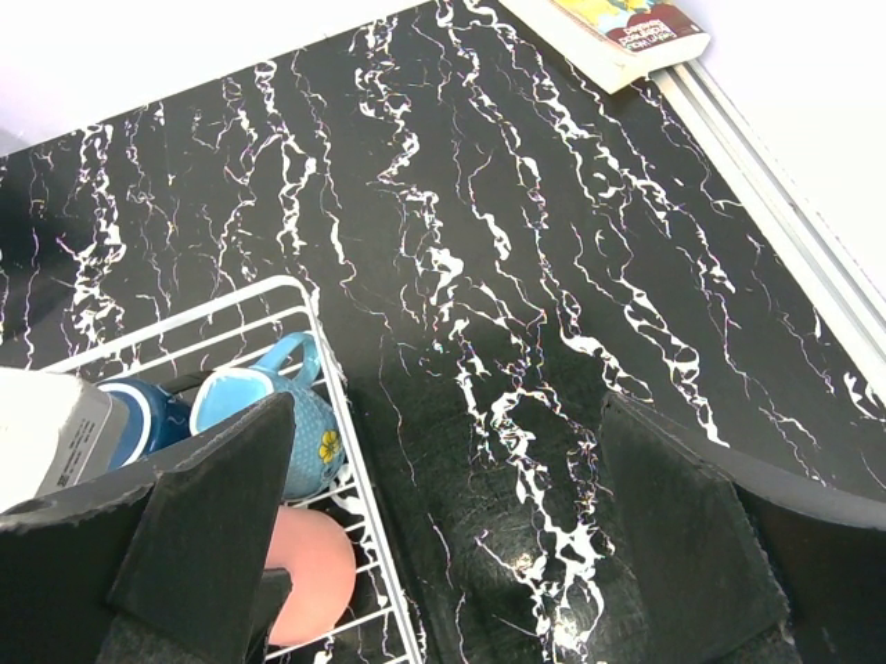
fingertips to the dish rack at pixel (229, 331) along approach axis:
242 mm
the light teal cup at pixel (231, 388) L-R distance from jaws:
130 mm to the left
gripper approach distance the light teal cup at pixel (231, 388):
108 mm
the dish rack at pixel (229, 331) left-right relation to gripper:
left
